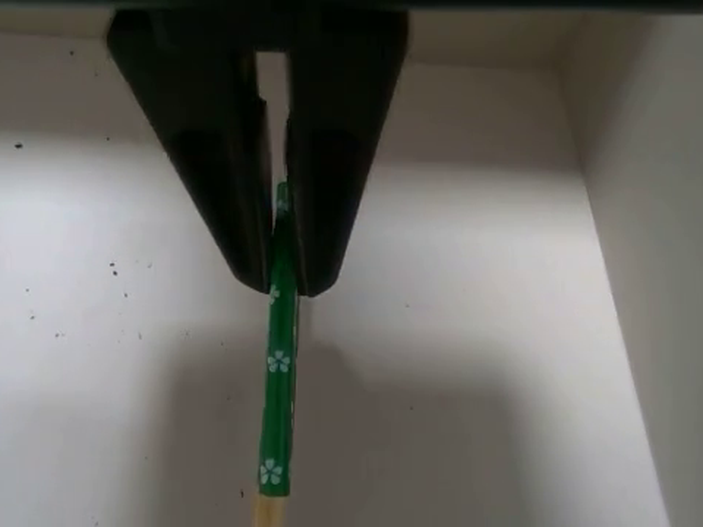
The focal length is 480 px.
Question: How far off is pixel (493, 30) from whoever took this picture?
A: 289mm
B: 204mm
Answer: B: 204mm

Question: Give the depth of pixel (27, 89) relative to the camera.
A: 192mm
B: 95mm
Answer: A: 192mm

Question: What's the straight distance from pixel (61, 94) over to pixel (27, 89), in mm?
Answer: 17mm

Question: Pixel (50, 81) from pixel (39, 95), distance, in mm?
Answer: 9mm

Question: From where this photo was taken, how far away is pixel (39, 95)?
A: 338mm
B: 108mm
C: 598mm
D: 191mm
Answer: D: 191mm

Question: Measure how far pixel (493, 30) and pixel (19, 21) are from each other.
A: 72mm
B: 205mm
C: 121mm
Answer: B: 205mm

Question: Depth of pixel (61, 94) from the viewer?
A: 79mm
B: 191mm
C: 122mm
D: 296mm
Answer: B: 191mm

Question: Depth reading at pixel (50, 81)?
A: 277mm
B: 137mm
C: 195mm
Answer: C: 195mm

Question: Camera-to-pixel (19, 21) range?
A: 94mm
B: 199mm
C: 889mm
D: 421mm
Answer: B: 199mm

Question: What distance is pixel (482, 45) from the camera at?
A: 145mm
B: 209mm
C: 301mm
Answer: B: 209mm

